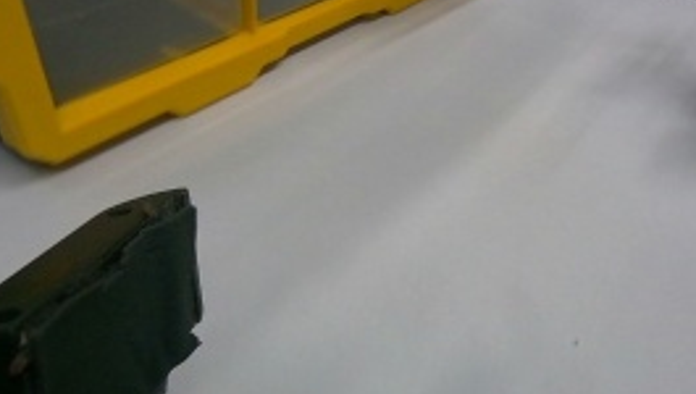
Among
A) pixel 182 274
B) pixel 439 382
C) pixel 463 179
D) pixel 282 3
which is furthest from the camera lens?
pixel 282 3

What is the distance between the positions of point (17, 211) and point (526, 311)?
0.22 meters

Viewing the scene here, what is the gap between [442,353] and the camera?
0.22 metres

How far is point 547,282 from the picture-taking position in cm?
25.2

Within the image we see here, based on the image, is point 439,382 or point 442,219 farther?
point 442,219

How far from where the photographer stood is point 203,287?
0.23 meters

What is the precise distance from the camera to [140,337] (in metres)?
0.08

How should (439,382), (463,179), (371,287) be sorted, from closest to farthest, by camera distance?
(439,382) → (371,287) → (463,179)

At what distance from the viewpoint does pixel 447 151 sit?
31.4 centimetres

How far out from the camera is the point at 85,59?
0.871ft

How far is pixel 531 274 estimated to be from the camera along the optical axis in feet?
0.83

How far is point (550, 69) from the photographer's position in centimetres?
39.4

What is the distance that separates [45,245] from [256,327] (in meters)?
0.09

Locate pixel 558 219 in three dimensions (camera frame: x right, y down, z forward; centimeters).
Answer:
(10.8, 1.2, 28.2)

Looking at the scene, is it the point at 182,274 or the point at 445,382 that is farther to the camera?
the point at 445,382

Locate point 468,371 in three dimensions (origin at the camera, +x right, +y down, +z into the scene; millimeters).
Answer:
(47, 67, 216)

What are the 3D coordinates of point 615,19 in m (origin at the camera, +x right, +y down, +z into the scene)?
(0.234, -0.155, 0.471)

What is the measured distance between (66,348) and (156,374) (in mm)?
19

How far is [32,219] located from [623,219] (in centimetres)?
27.7

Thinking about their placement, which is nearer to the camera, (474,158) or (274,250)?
(274,250)

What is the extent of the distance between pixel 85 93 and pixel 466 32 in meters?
0.27

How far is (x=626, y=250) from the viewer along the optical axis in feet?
0.89

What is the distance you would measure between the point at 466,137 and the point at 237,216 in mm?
139
